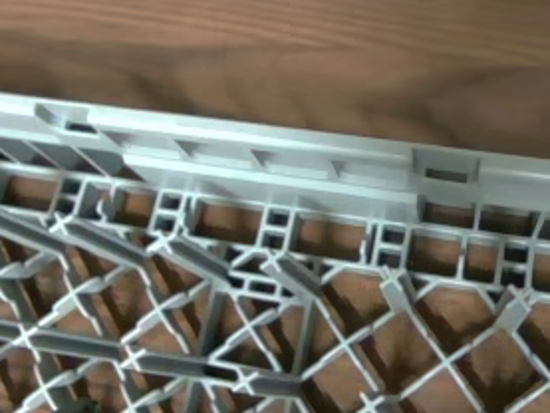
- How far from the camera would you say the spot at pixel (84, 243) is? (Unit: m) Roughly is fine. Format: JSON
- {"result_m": 0.40}
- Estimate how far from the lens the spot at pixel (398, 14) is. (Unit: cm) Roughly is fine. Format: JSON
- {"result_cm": 42}
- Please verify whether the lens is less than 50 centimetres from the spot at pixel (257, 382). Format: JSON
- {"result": true}
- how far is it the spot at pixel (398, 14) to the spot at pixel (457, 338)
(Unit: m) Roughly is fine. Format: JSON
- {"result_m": 0.21}
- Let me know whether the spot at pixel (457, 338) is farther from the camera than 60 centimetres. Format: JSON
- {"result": false}
